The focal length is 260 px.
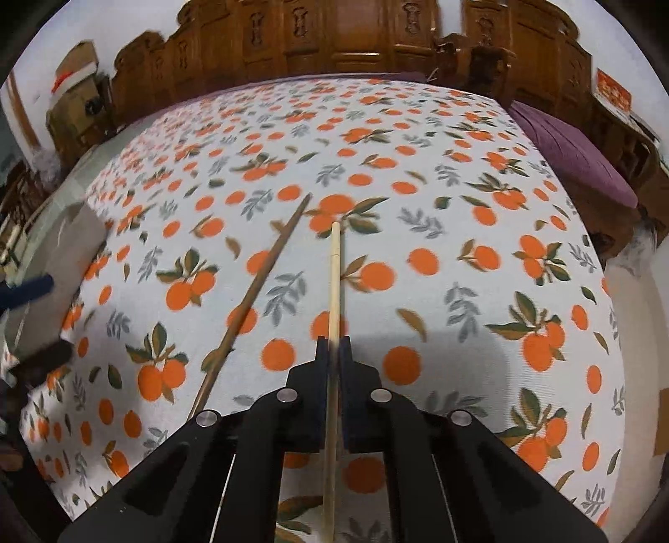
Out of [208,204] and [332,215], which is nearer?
[332,215]

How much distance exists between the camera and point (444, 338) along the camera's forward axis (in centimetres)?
13.2

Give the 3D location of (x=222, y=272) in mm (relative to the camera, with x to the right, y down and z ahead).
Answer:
(-78, -7, 171)

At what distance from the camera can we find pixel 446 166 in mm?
217

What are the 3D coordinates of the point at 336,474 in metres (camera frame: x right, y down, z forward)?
(0.002, 0.094, 0.100)

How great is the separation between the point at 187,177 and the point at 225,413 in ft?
0.87

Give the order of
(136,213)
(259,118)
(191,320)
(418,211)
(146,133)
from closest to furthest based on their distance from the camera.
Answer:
(191,320)
(418,211)
(136,213)
(259,118)
(146,133)

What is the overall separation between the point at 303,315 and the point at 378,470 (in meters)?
0.10

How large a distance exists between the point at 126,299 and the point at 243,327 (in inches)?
4.92

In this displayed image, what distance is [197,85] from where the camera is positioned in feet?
3.10

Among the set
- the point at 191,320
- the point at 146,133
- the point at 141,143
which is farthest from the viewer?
the point at 146,133

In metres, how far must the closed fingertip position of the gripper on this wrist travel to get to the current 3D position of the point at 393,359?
0.03

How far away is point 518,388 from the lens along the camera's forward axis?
110mm

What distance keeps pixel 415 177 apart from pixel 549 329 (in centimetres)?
16.6

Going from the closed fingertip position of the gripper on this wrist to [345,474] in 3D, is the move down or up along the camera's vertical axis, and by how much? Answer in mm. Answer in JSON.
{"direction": "down", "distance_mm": 57}

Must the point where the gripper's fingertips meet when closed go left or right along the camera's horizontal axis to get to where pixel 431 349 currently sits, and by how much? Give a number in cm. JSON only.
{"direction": "right", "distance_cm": 5.3}

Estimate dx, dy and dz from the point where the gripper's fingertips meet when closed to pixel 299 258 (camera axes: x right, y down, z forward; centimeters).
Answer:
(-2.3, -5.2, 4.1)

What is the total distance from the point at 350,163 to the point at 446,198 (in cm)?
9.5

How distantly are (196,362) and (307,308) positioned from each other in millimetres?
78

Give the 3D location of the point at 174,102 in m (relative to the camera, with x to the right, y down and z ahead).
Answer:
(-0.934, -1.063, 1.022)

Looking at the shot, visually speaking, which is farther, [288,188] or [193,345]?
[288,188]

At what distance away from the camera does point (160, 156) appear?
31.7 cm

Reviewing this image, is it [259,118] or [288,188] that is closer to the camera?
[288,188]

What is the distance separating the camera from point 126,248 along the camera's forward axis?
0.665 feet

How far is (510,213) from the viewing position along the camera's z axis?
0.18 meters

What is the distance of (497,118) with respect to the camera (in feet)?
0.98

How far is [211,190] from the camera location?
0.751ft
